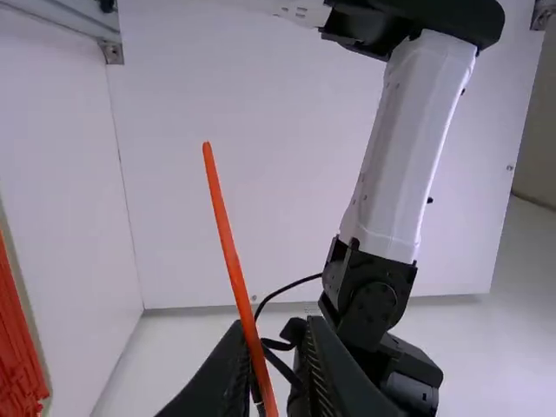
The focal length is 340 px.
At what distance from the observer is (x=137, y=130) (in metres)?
0.761

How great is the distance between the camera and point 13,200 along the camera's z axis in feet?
1.411

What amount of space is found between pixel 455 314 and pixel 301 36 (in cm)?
81.8

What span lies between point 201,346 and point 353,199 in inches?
26.09

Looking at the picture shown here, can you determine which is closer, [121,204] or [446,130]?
[446,130]

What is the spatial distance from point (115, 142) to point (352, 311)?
27.00 inches

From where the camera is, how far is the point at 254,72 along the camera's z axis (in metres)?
0.744

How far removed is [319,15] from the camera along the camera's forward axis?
0.938ft

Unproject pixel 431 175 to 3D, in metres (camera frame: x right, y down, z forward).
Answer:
(0.121, -0.030, 0.270)

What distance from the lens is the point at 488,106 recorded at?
808mm

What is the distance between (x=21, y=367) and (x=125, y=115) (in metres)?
0.521

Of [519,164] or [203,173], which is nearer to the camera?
[203,173]

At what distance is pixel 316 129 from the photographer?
0.795m

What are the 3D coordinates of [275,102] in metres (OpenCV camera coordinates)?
(-0.008, -0.247, 0.769)

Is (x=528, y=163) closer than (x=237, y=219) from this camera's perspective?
No

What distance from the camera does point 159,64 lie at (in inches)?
28.47

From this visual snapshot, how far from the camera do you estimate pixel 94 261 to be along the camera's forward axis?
641 mm
